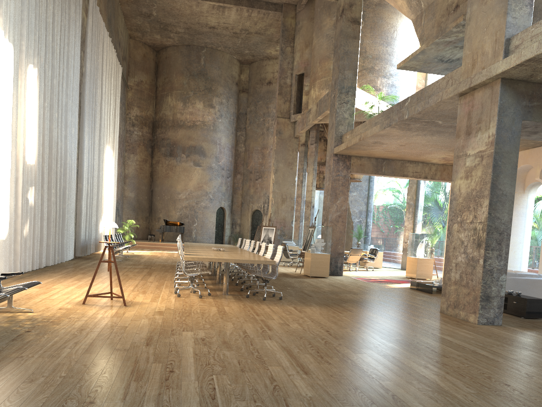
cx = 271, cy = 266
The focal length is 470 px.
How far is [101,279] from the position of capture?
10.3 metres

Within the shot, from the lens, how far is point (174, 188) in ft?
88.9

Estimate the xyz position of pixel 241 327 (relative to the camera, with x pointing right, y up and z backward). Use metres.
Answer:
(-0.39, -0.80, -6.12)

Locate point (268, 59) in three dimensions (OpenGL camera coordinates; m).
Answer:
(-0.17, 12.38, -27.79)

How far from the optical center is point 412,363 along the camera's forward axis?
15.8ft

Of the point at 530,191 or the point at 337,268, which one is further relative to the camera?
the point at 530,191

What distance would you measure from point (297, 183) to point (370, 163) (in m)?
8.11

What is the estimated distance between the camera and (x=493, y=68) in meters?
7.11

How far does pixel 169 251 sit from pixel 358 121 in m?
10.8

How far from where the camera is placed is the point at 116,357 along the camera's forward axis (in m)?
4.39

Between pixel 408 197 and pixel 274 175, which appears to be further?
pixel 274 175

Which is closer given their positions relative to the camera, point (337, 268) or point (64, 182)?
point (64, 182)

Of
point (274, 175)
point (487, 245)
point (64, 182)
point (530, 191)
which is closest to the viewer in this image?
point (487, 245)

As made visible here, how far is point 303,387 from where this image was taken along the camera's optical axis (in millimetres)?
3858

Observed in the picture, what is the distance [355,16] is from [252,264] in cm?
883

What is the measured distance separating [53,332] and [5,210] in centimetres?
467

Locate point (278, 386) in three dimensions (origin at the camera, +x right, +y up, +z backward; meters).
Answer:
(0.06, -0.99, -3.86)

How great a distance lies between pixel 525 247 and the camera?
113ft

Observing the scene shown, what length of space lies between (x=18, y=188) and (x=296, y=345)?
281 inches

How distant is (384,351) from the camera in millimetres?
5274

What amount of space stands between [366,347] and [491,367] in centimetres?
133

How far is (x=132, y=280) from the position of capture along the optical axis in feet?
34.2

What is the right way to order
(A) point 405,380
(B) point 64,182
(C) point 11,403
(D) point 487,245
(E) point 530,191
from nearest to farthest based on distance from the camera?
(C) point 11,403
(A) point 405,380
(D) point 487,245
(B) point 64,182
(E) point 530,191
